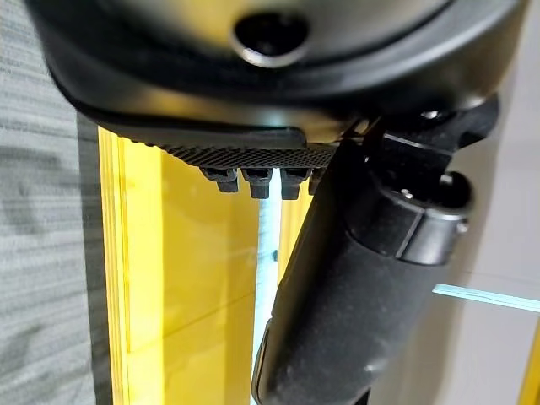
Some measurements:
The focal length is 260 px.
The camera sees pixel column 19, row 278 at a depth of 50.1 cm.
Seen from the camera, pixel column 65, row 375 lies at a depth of 59.0 cm.
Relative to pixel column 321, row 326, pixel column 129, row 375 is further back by 48.2 cm.
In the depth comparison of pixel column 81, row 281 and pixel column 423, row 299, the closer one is pixel column 423, row 299.
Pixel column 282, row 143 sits 6.4 cm from the camera.
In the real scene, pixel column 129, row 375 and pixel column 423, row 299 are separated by 69.4 cm, point to point.
